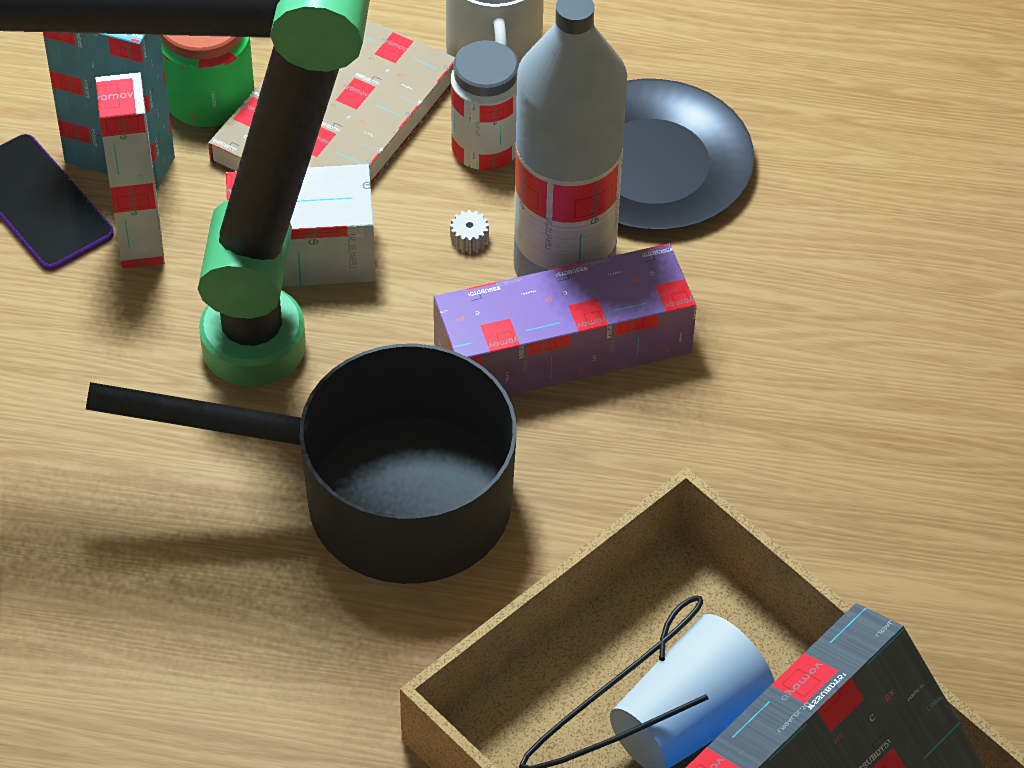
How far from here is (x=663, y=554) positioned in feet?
7.485

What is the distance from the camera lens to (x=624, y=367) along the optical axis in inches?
94.31

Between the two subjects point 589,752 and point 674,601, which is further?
point 674,601

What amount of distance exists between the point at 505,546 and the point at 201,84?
52.1 centimetres

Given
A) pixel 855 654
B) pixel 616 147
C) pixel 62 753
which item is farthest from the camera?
pixel 616 147

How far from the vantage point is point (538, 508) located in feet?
7.581

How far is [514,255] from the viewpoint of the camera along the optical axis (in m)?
2.449

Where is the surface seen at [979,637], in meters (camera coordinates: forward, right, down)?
(2.242, 0.366, 0.199)

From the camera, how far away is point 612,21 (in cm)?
264.1

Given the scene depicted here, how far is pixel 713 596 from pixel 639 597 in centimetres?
5.8

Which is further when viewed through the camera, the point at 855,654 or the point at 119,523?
the point at 119,523

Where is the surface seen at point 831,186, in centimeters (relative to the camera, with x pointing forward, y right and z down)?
(252.3, 28.2, -17.4)

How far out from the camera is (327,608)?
225.0 centimetres

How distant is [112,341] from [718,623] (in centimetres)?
59.6

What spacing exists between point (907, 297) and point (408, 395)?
0.445 m

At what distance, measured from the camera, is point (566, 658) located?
7.289ft

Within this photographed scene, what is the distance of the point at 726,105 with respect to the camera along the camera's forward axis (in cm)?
255.9
